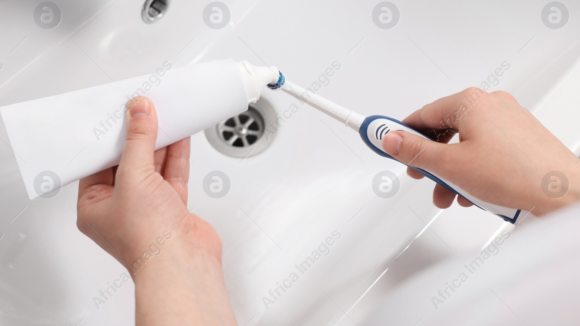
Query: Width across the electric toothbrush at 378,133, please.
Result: 2.6 centimetres
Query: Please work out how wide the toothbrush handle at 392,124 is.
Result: 2.5 centimetres
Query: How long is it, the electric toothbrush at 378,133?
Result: 19.5 centimetres
